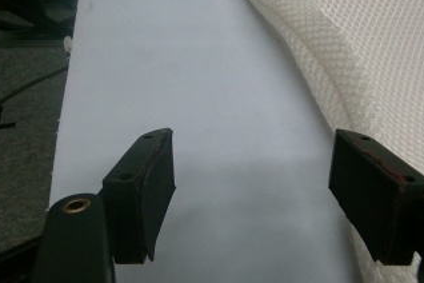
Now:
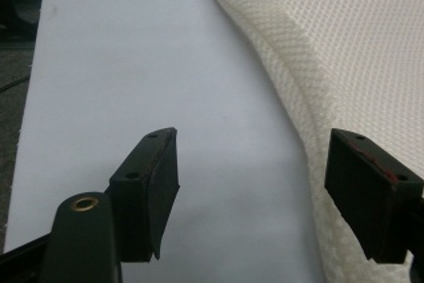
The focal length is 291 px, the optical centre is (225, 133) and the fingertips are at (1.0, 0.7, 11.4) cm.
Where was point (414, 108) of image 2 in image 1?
out of view
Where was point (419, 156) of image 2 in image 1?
out of view
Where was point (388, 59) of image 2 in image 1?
out of view
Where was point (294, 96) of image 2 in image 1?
[328, 94]
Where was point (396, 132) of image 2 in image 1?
out of view
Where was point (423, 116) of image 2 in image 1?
out of view
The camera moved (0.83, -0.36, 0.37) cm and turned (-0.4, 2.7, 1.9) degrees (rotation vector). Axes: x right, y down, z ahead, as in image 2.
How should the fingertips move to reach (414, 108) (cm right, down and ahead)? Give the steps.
Same point in image 1: out of view, so can't triangulate
Depth by eye ≈ 19.0 cm
Right of the camera ≈ 12.5 cm
Down from the camera ≈ -1.6 cm
Offset = (right, down, depth) - fingertips = (12.5, -1.6, 19.0) - (1.0, 0.7, 11.4) = (11.5, -2.3, 7.6) cm
If I closed now, would that point be between the fingertips? no
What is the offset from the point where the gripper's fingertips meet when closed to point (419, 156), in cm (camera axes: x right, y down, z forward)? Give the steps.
Same point in image 1: out of view, so can't triangulate
Depth by eye ≈ 17.3 cm
Right of the camera ≈ 11.7 cm
Down from the camera ≈ 1.4 cm
Offset = (right, down, depth) - fingertips = (11.7, 1.4, 17.3) - (1.0, 0.7, 11.4) = (10.7, 0.7, 5.9) cm
If I closed now, would that point be between the fingertips? no
